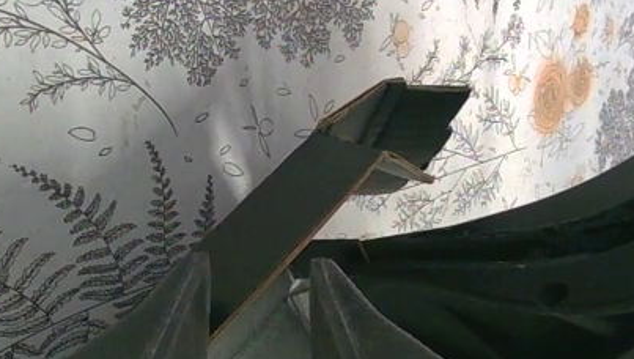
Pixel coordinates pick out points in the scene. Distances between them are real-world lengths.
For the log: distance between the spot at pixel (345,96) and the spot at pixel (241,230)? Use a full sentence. The estimated distance from the spot at pixel (241,230) to the spot at pixel (345,96) is 4.6 inches.
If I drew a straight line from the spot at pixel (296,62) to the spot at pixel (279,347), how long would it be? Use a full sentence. The estimated distance from the spot at pixel (279,347) to the spot at pixel (296,62) is 4.2 inches.
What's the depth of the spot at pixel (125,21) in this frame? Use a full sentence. The spot at pixel (125,21) appears at a camera distance of 7.8 inches.
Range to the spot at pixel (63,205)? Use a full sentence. Seen from the camera, the spot at pixel (63,205) lies at a depth of 7.6 inches.
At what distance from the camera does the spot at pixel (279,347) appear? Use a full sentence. The photo places the spot at pixel (279,347) at a depth of 10.2 inches.
